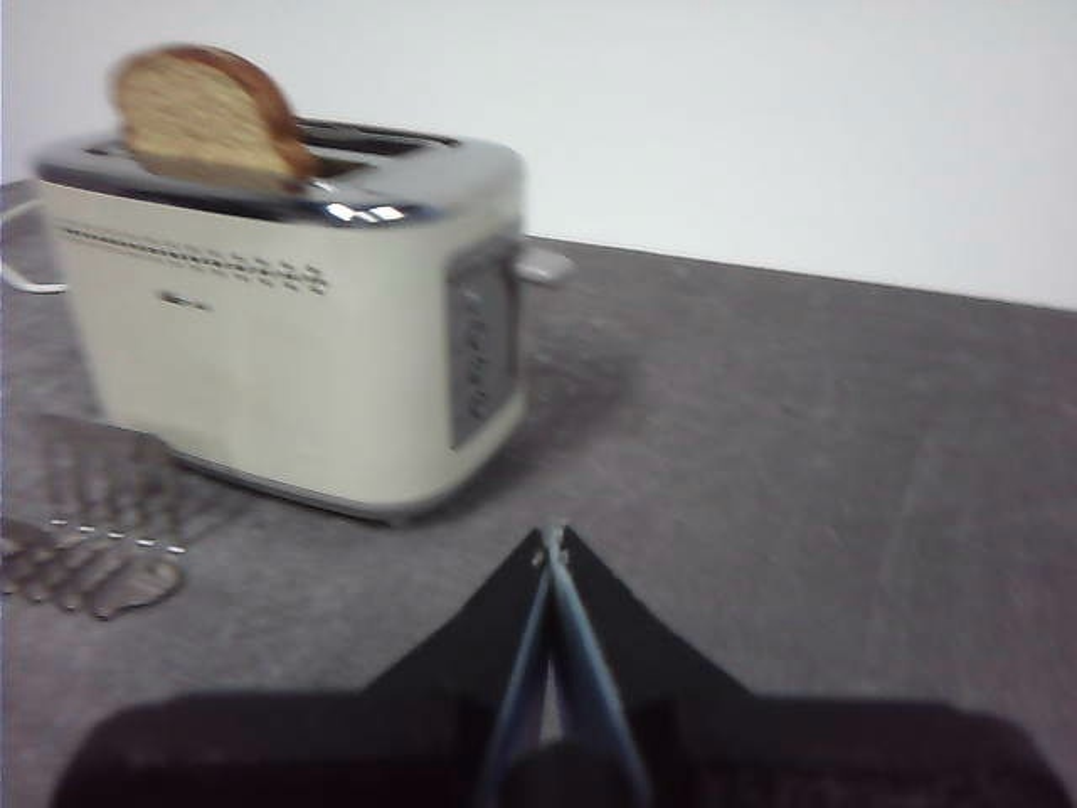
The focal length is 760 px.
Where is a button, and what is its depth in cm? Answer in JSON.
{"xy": [542, 265], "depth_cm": 39.5}
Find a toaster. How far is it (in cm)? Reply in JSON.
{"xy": [286, 318], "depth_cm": 35.2}
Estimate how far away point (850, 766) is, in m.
0.053
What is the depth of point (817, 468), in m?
0.472
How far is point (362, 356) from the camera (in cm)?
35.1
